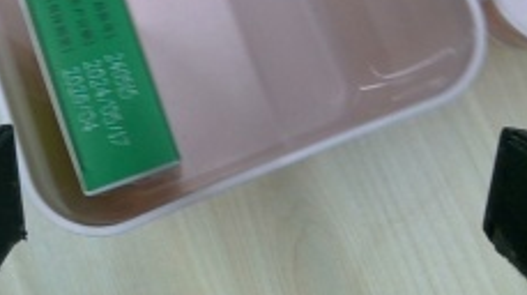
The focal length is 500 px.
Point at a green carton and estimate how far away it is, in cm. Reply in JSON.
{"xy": [88, 38], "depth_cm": 14.4}
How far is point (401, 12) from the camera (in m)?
0.209
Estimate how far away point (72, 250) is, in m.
0.278
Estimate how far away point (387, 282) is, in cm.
27.7
